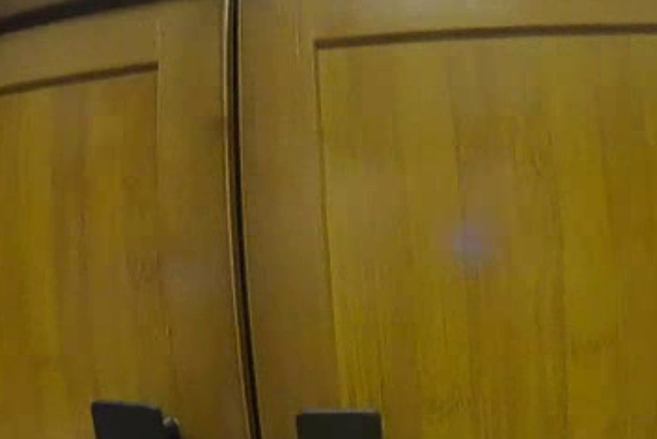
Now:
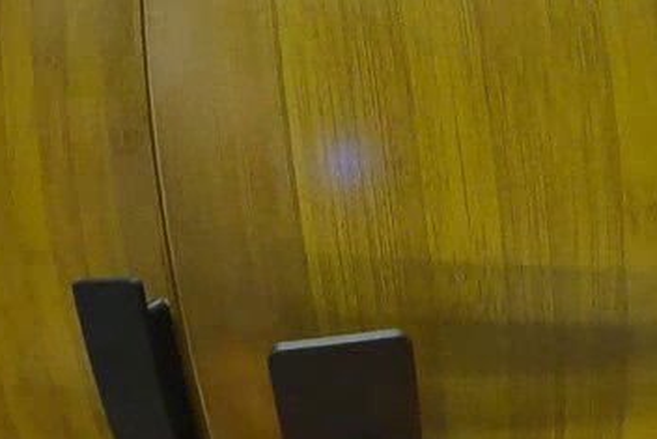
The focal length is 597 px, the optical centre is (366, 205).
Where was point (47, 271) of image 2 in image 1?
[55, 381]
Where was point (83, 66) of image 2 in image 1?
[104, 188]
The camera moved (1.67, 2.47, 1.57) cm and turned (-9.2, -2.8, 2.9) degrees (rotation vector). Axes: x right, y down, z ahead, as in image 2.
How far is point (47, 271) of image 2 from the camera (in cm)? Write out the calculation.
Same point in image 1: (55, 381)
Lens distortion: too large to triangulate
Estimated depth ≈ 23.8 cm
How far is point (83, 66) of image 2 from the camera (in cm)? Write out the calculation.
Same point in image 1: (104, 188)
Lens distortion: too large to triangulate
Estimated depth ≈ 22.5 cm
